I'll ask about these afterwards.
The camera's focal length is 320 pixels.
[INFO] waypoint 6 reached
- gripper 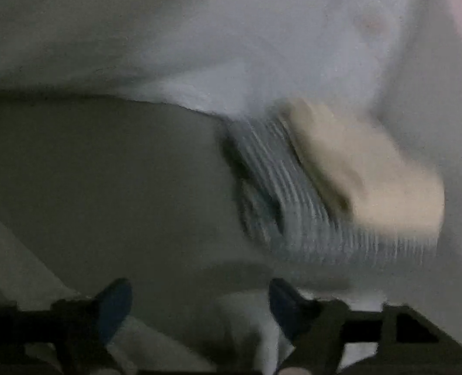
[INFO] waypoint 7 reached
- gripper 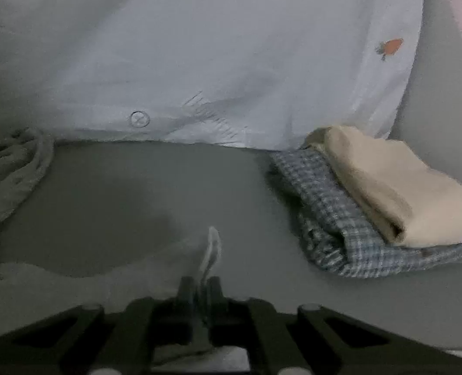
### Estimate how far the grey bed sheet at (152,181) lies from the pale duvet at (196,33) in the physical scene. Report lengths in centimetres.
20.4

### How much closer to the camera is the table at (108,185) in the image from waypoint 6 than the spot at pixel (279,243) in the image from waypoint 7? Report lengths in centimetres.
7.9

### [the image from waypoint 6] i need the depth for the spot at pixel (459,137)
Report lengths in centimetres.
36.8

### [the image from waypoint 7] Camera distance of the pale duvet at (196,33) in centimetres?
37.9

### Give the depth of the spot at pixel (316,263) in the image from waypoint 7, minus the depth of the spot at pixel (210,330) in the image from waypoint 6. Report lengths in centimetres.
14.6

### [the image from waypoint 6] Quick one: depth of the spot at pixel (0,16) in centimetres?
29.9

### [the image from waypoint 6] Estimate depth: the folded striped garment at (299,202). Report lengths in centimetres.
27.2

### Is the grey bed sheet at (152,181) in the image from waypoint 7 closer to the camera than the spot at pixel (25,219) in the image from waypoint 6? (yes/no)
No

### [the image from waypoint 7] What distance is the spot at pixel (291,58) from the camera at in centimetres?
42.6

